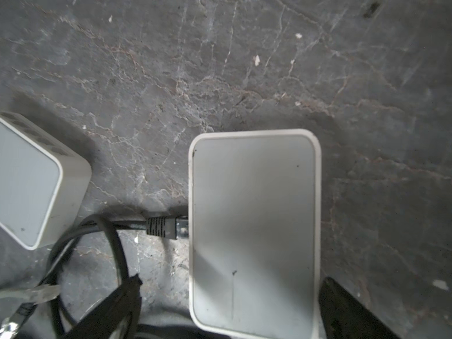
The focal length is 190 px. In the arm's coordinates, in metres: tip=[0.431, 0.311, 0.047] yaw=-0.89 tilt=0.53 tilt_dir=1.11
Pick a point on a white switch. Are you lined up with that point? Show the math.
White switch: pixel (253, 235)
Spot straight below the gripper: (234, 275)
Error right in the image ≈ 0.011 m
Error up in the image ≈ 0.021 m
Image right, in the arm's axes = (cos(yaw), sin(yaw)) = (cos(-0.89), sin(-0.89)) = (0.629, -0.777)
Image up, in the arm's axes = (-sin(yaw), cos(yaw)) = (0.777, 0.629)
Move = error right × image right + error up × image up = 0.011 × (0.629, -0.777) + 0.021 × (0.777, 0.629) = (0.023, 0.005) m
New position = tip + move = (0.431, 0.311) + (0.023, 0.005) = (0.454, 0.316) m
Length of the move = √(0.023² + 0.005²) = 0.024 m
Lined up (within 0.02 m)? 0.024 ≥ 0.02, so no
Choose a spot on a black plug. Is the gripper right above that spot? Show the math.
Black plug: pixel (168, 231)
Spot straight below the gripper: (234, 275)
Error right in the image ≈ -0.048 m
Error up in the image ≈ 0.016 m
Image right, in the arm's axes = (cos(yaw), sin(yaw)) = (cos(-0.89), sin(-0.89)) = (0.629, -0.777)
Image up, in the arm's axes = (-sin(yaw), cos(yaw)) = (0.777, 0.629)
Move = error right × image right + error up × image up = -0.048 × (0.629, -0.777) + 0.016 × (0.777, 0.629) = (-0.018, 0.047) m
New position = tip + move = (0.431, 0.311) + (-0.018, 0.047) = (0.413, 0.358) m
Length of the move = √((-0.018)² + 0.047²) = 0.050 m
Lined up (within 0.02 m)? 0.050 ≥ 0.02, so no
